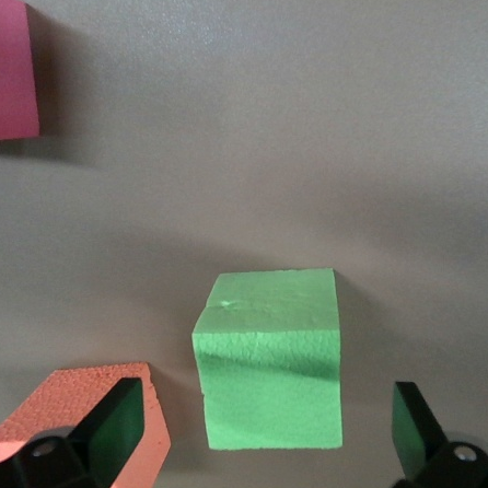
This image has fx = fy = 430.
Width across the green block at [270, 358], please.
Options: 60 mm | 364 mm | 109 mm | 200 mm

60 mm

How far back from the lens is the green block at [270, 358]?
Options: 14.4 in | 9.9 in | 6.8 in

6.8 in

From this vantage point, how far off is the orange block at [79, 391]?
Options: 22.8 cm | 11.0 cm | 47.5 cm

22.8 cm

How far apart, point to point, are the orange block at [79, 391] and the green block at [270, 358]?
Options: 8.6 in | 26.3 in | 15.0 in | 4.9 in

4.9 in

